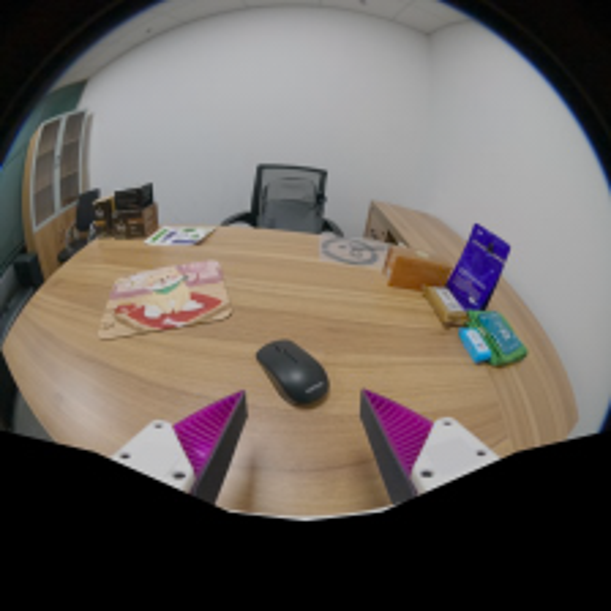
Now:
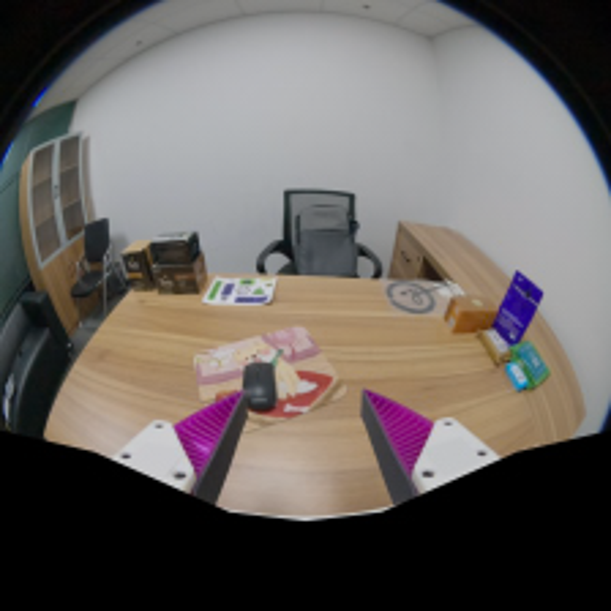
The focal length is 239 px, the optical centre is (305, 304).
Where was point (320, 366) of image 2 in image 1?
[215, 291]
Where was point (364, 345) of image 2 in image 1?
[272, 280]
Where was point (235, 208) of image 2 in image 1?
[216, 184]
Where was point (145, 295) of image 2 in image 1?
[105, 241]
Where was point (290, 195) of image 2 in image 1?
[263, 169]
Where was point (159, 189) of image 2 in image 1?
[149, 163]
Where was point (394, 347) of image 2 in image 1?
[305, 286]
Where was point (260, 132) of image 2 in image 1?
[246, 112]
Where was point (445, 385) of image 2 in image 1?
[360, 331]
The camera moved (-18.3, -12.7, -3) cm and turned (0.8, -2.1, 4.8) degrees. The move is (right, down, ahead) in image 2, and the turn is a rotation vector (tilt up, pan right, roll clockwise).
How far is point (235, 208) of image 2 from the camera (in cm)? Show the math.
Match in image 1: (216, 184)
Lens distortion: too large to triangulate
Depth ≈ 168.4 cm
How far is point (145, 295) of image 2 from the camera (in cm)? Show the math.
Match in image 1: (105, 241)
Lens distortion: too large to triangulate
Depth ≈ 63.4 cm
